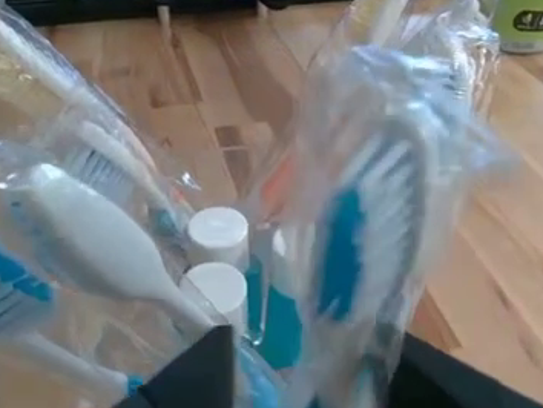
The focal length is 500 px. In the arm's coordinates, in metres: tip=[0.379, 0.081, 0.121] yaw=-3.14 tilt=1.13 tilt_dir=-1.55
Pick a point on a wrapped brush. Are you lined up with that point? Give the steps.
Wrapped brush: pixel (353, 272)
Going straight down, the gripper lands at: (310, 339)
Offset right in the image ~ 0.007 m
Offset up in the image ~ -0.004 m
Image right, in the arm's axes = (cos(yaw), sin(yaw)) = (cos(-3.14), sin(-3.14)) = (-1.000, -0.002)
Image up, in the arm's axes = (-sin(yaw), cos(yaw)) = (0.002, -1.000)
Move = offset right * image right + offset up * image up = 0.007 * (-1.000, -0.002) + (-0.004) * (0.002, -1.000) = (-0.007, 0.004) m
New position = tip + move = (0.379, 0.081) + (-0.007, 0.004) = (0.372, 0.085) m
Distance to move = sqrt((-0.007)**2 + 0.004**2) = 0.008 m
Lined up (within 0.02 m)? 0.008 < 0.02, so yes
